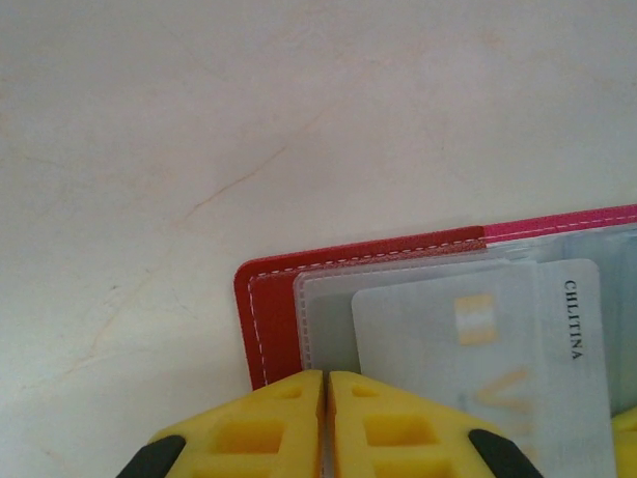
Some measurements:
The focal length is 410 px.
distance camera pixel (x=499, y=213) 9.6 centimetres
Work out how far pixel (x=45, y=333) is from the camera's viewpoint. 8.9 centimetres
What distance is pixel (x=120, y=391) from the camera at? 9.3 centimetres
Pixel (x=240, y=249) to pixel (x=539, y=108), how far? 7.6 centimetres
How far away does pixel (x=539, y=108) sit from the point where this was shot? 9.3 centimetres
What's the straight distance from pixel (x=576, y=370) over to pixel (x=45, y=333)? 11.9 centimetres
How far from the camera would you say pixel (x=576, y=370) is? 9.1 centimetres
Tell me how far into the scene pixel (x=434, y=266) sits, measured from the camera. 9.2 centimetres
